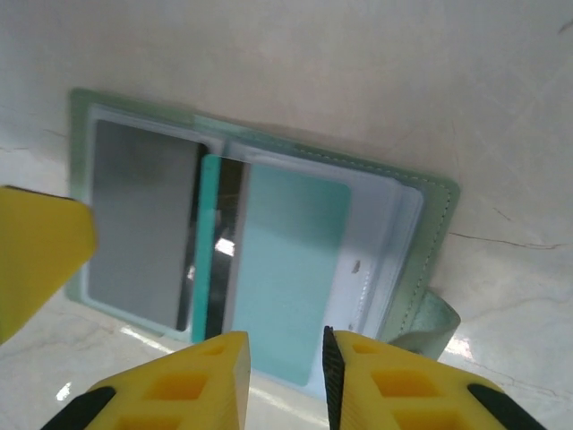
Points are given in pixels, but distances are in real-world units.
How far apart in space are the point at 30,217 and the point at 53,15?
11.6 centimetres

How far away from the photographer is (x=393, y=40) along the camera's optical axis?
4.39 inches

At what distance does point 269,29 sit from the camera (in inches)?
4.83

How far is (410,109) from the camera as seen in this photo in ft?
0.38

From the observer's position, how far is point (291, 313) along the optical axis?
5.46 inches

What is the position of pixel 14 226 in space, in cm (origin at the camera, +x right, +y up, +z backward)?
(-6.0, -0.2, -7.7)

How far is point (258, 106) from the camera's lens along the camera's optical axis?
13.1 cm

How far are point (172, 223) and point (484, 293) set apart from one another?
122 millimetres

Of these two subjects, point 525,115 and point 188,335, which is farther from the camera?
point 188,335

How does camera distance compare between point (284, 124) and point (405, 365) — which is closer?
point (405, 365)

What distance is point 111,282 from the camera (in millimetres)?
167

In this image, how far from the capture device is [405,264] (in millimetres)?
127

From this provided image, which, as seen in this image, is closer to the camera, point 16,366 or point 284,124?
point 284,124

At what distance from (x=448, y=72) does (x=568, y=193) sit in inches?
2.06

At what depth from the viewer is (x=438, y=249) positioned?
12.3 centimetres

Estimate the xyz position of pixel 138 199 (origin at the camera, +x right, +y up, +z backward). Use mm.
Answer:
(-62, 7, -152)

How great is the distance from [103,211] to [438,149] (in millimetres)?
141

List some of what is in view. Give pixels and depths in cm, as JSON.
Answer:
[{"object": "teal card", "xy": [291, 270], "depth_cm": 13.4}, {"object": "grey card", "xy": [144, 225], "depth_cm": 15.2}]
